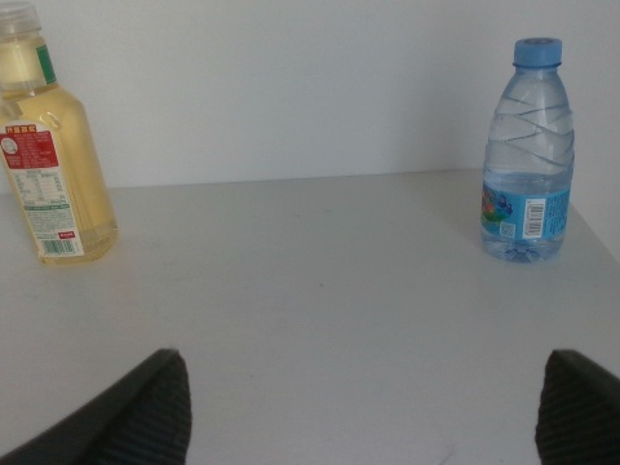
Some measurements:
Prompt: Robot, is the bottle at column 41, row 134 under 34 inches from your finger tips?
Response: yes

